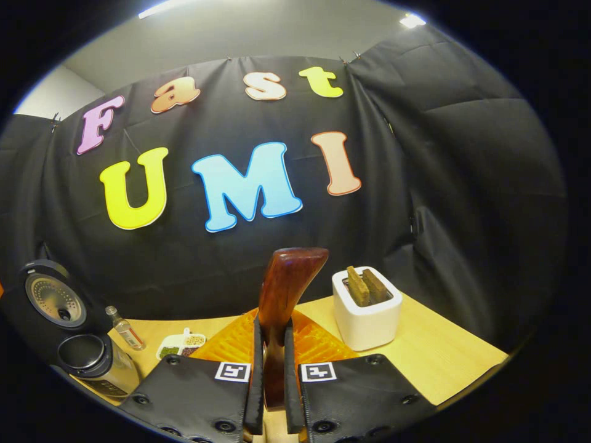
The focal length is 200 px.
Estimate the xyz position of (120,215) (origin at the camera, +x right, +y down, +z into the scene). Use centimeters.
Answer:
(-65.6, -3.4, 52.8)

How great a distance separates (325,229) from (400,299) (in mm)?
475

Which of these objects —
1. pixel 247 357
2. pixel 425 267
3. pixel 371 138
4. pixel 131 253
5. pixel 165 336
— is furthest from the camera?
pixel 371 138

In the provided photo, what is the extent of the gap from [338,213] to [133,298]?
0.96 meters

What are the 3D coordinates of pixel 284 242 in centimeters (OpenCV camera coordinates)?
(-3.9, 8.9, 72.4)

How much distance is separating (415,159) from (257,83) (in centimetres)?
80.6

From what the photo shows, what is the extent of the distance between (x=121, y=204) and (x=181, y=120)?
453 mm

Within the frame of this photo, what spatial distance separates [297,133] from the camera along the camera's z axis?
2.418ft

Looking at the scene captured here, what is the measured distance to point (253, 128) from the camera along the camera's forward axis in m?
0.69

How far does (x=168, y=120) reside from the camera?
1.929ft

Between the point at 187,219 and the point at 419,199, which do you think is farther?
the point at 419,199

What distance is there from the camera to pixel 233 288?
0.68m

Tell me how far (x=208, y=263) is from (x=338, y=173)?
2.116 ft

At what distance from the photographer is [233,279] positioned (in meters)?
0.68

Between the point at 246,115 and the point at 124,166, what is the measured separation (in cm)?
55.4

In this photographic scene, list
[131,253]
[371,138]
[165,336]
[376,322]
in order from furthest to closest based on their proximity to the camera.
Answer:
[371,138], [131,253], [165,336], [376,322]

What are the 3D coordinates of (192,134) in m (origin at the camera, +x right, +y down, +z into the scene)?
(-0.387, -0.392, 0.622)

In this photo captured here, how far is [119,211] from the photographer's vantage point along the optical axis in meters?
0.53

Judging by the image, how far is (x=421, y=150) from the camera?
657 millimetres

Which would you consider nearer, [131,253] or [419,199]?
[131,253]

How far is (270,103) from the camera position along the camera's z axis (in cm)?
70.6

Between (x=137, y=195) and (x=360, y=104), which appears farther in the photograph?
(x=360, y=104)

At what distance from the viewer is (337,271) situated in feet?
2.58
